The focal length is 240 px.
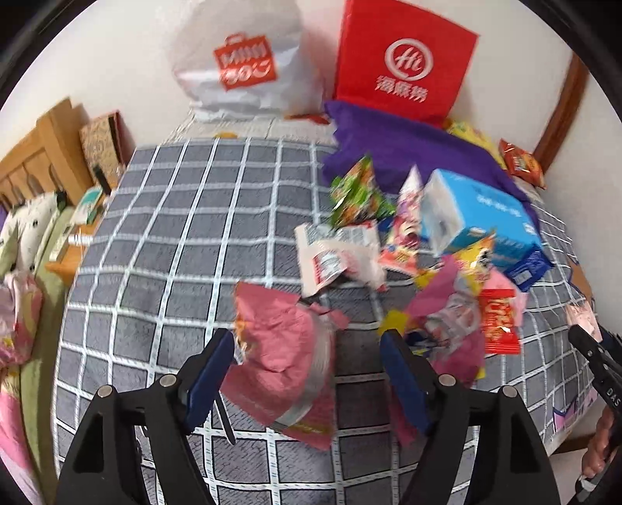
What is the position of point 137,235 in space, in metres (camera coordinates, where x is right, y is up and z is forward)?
(-0.168, 0.035, 0.191)

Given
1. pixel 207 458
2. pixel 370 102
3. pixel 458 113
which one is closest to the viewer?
pixel 207 458

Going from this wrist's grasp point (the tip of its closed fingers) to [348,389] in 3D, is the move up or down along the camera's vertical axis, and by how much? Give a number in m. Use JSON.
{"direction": "down", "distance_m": 0.046}

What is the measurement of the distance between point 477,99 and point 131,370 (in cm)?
79.3

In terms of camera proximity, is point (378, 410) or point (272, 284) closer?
point (378, 410)

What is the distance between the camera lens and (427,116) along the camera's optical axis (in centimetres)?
34.6

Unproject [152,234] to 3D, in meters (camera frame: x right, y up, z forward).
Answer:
(-0.150, 0.035, 0.196)

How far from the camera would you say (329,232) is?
0.197 meters

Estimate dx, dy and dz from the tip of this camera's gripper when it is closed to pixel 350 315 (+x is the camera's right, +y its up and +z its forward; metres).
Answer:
(0.033, 0.001, 0.044)

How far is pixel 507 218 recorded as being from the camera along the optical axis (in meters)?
0.186

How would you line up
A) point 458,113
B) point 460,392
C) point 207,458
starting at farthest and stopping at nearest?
point 458,113, point 207,458, point 460,392

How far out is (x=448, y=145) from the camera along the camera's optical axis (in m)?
0.361

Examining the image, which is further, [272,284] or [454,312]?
[272,284]

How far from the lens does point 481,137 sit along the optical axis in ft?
1.273

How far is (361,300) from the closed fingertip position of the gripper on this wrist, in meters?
0.070

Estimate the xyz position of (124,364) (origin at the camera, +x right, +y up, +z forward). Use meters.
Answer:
(-0.134, -0.070, 0.127)

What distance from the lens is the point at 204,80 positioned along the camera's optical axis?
26.8cm

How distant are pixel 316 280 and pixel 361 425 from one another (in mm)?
110

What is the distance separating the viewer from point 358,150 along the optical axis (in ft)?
0.756

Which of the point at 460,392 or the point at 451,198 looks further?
the point at 451,198

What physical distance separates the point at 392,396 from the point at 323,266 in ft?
0.355

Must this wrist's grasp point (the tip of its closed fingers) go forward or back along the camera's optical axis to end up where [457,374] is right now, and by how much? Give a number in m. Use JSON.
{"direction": "back", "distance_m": 0.029}

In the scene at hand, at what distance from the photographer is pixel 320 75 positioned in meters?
0.318

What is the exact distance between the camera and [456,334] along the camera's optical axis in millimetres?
107

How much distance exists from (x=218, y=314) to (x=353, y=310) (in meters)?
0.101

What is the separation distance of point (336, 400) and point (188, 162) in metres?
0.298

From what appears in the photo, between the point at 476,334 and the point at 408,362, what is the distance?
0.057 metres
